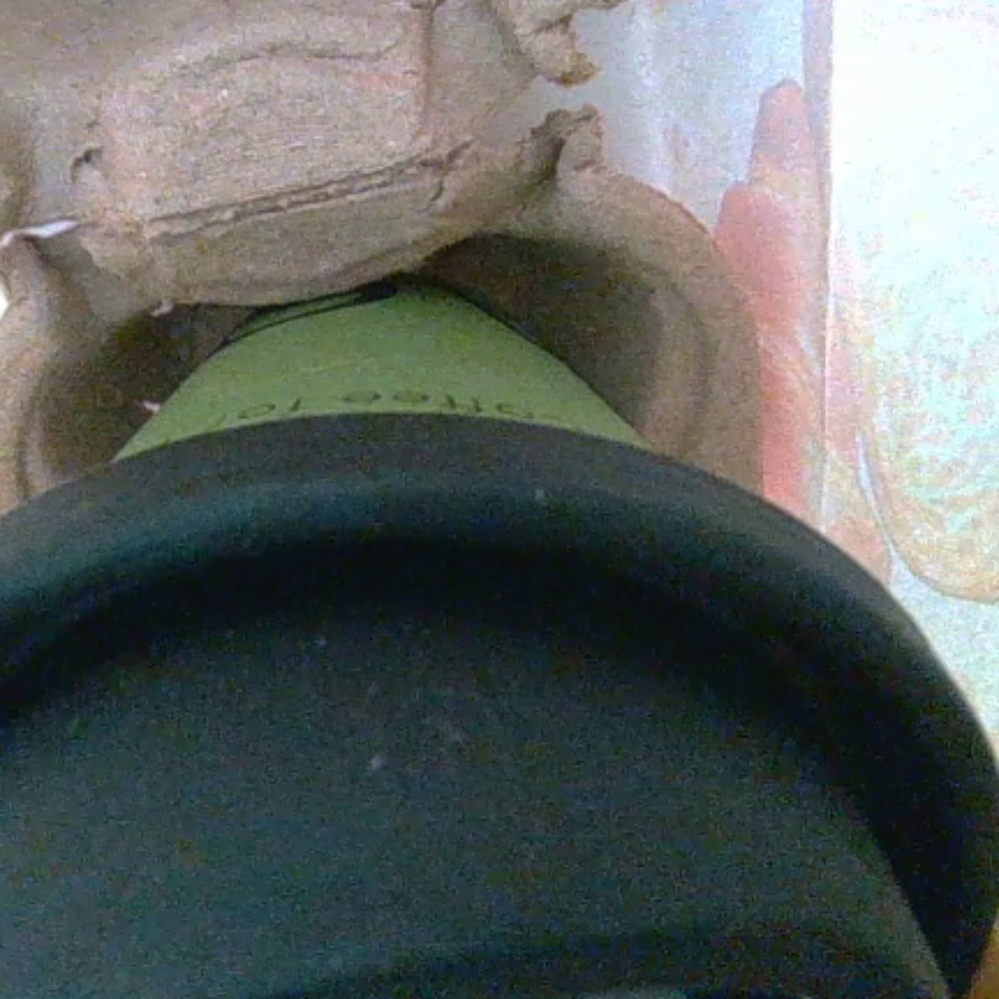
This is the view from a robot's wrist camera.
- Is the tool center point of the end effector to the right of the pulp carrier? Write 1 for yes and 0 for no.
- 1
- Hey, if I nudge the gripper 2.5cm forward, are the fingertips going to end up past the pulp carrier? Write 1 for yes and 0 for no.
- 0
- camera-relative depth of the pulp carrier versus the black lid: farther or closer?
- Farther.
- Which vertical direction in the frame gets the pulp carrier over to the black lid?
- Down.
